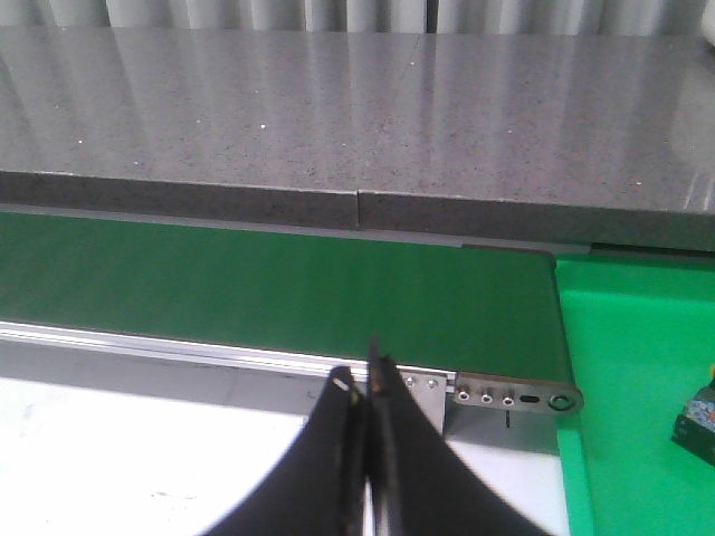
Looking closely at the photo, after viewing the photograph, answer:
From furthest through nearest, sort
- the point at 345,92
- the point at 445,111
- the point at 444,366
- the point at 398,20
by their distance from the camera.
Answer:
the point at 398,20
the point at 345,92
the point at 445,111
the point at 444,366

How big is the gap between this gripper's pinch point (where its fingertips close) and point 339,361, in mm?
273

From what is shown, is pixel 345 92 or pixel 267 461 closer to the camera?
pixel 267 461

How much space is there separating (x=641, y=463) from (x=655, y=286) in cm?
19.6

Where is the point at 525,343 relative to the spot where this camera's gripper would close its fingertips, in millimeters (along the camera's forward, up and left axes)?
(274, -31, -118)

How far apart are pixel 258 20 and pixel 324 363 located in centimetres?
90.0

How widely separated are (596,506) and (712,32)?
0.799m

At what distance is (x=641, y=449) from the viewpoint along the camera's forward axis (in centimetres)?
39.6

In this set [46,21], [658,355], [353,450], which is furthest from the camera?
[46,21]

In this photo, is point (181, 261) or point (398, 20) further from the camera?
point (398, 20)

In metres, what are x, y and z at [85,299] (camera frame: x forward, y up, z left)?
(0.446, -0.036, 0.216)

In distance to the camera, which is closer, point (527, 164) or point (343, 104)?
point (527, 164)

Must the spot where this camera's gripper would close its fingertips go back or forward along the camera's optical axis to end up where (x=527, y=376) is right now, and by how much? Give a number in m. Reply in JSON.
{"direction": "forward", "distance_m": 0.248}

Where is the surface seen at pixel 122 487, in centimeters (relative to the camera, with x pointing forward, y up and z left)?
(38.6, -16.1, 16.1)

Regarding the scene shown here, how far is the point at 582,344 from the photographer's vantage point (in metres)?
0.484

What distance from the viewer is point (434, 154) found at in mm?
591

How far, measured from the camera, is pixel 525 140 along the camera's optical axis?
615 millimetres

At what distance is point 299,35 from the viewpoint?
1.042 m

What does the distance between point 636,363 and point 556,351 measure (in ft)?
0.412

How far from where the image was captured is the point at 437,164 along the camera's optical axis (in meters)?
0.571

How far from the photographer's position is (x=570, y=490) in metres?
0.344

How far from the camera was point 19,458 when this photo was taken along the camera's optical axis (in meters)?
0.406

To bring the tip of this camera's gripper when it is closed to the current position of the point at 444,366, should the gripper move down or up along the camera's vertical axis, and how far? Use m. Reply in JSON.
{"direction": "down", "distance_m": 0.044}

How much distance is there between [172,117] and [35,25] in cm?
71.3

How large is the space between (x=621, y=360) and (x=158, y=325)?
1.242ft

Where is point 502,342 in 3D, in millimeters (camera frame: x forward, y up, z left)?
(391, -62, -105)

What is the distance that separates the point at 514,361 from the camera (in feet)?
1.237
